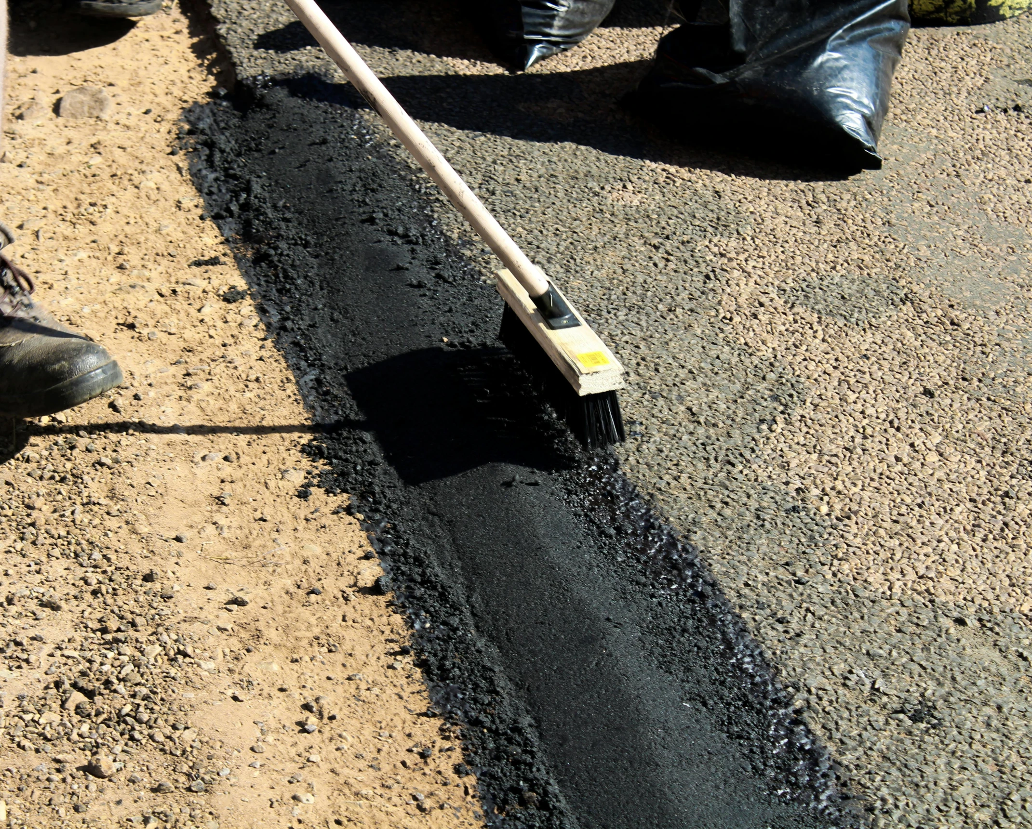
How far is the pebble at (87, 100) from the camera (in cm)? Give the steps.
Endpoints: (57, 108), (111, 104)
True size ≈ 19.6 cm
Size in the image = √((111 − 57)² + (108 − 104)²) = 54 px
Focal length ≈ 910 px
Distance from the camera = focal length × true size / size in the image = 910 × 19.6 / 54 = 330.3 cm
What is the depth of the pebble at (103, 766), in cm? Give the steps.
Endpoints: (86, 768), (116, 768)
True size ≈ 5.4 cm
Size in the image = 116 − 86 = 30 px
Distance from the camera = focal length × true size / size in the image = 910 × 5.4 / 30 = 163.8 cm
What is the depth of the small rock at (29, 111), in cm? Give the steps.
Endpoints: (16, 113), (45, 113)
True size ≈ 10.2 cm
Size in the image = 45 − 16 = 29 px
Distance from the camera = focal length × true size / size in the image = 910 × 10.2 / 29 = 320.1 cm
